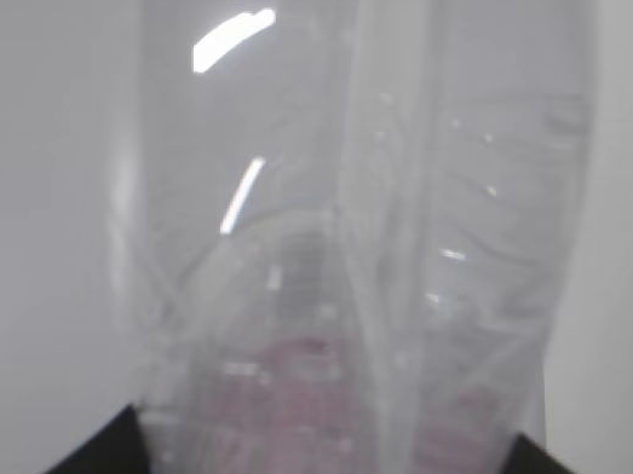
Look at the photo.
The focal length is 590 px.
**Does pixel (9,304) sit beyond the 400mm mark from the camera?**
No.

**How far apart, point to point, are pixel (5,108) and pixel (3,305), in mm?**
About 93mm.

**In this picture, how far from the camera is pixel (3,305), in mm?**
About 282mm.

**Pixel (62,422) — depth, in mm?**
About 284mm.

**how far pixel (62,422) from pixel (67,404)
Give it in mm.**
About 9mm.

